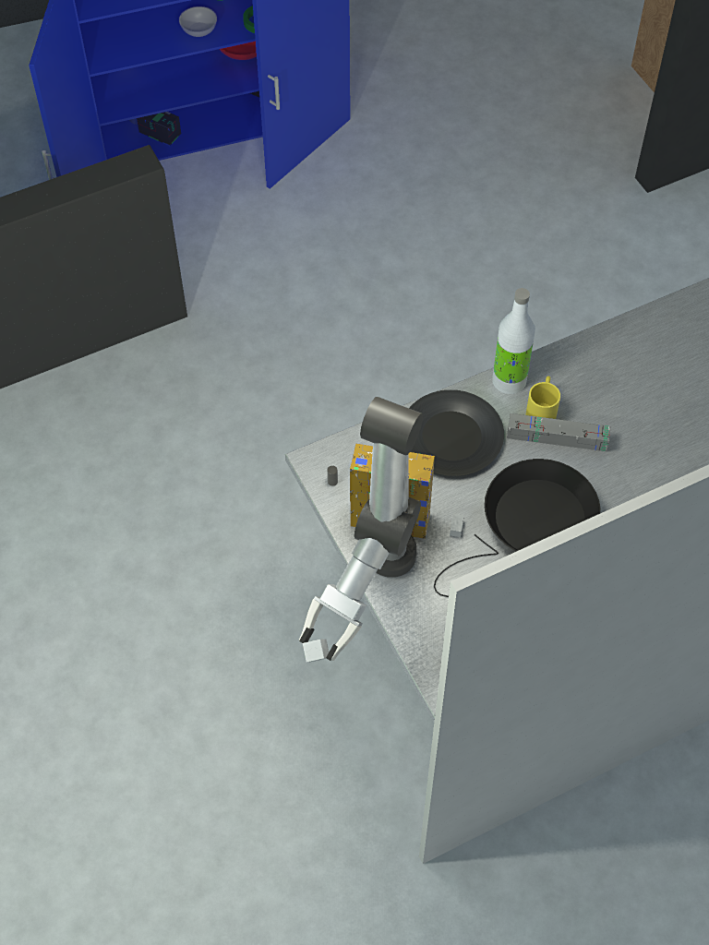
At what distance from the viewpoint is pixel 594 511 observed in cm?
301.3

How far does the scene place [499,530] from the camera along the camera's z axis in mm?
3024

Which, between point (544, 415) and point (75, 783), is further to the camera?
point (75, 783)

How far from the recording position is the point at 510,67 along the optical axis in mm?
4916

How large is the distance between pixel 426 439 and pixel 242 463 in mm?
1043

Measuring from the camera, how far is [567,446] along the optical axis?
313.7 centimetres

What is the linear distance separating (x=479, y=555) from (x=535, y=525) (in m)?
0.139

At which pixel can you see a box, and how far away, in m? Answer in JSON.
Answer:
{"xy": [558, 432], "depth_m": 3.107}

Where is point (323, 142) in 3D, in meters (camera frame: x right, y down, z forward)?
(-0.100, -1.071, 4.729)

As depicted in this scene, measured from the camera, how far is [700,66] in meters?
4.217

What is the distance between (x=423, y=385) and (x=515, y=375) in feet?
3.529

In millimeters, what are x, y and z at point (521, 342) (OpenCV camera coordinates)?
(349, -272, 3056)

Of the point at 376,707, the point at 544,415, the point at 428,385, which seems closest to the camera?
the point at 544,415

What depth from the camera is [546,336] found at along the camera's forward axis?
4.311 metres

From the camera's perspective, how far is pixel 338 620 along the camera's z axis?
3815 mm

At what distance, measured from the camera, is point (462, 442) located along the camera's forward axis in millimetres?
3140

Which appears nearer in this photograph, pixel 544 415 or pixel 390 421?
pixel 390 421

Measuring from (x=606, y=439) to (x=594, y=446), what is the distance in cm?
3.6
